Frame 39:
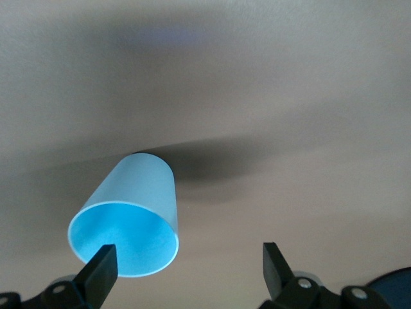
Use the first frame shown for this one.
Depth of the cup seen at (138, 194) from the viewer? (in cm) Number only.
17.1
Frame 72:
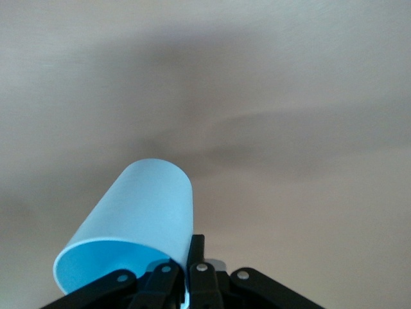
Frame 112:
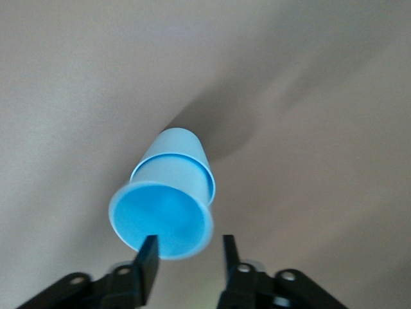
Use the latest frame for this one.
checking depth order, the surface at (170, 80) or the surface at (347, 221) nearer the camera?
surface at (170, 80)
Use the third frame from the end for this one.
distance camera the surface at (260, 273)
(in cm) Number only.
32.6
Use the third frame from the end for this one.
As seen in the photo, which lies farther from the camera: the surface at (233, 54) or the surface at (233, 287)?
surface at (233, 287)
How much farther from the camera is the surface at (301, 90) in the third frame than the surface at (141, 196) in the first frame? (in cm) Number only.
9.3
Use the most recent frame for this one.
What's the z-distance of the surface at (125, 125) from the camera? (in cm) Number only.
27.0
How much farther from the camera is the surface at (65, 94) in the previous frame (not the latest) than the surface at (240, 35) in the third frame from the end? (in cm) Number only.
7.4
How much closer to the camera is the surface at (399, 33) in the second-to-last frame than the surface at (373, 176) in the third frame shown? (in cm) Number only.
11.8
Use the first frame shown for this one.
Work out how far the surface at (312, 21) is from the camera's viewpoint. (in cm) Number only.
18.1
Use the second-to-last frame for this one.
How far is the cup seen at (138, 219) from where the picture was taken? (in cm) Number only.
12.7
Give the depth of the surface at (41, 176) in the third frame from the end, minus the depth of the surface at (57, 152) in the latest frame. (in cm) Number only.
-3.9
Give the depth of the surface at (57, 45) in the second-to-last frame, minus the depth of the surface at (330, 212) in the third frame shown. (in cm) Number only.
-11.0
